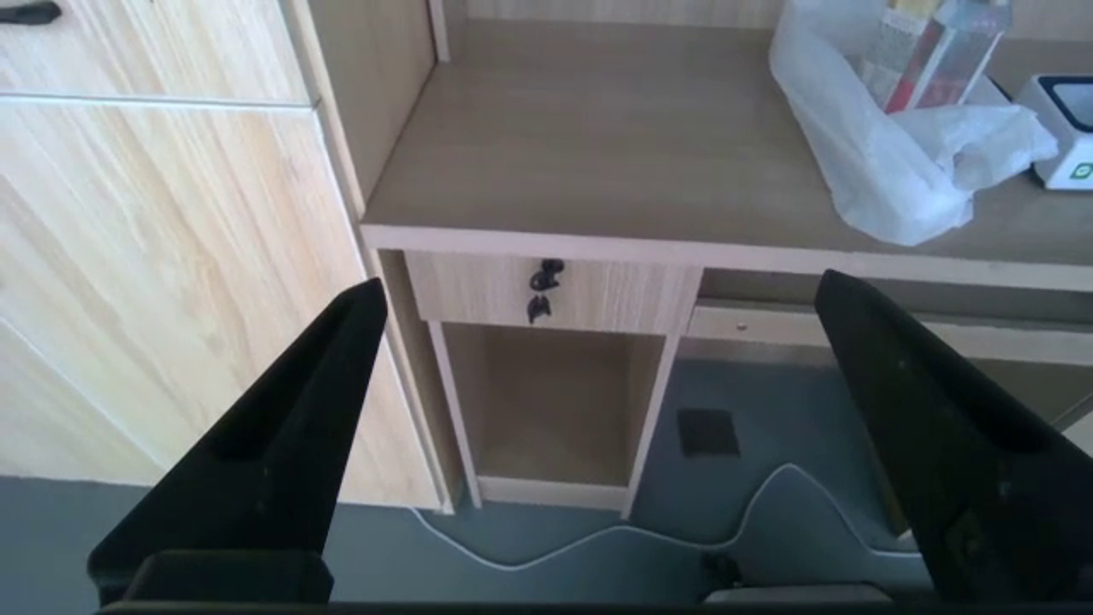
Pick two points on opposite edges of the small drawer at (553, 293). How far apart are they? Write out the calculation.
Actual size ≈ 28.8 cm
Edges: (414, 286), (693, 301)
Apparent size = √((693 - 414)² + (301 - 286)²) = 279 px
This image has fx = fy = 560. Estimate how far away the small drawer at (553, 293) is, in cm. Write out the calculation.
Distance from the camera = focal length · actual size / apparent size = 560 · 28.8 / 279 = 57.8 cm
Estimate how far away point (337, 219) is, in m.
0.502
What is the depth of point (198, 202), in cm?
49.4
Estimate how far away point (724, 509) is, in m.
1.047
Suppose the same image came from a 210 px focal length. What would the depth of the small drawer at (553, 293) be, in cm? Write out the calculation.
Distance from the camera = focal length · actual size / apparent size = 210 · 28.8 / 279 = 21.7 cm
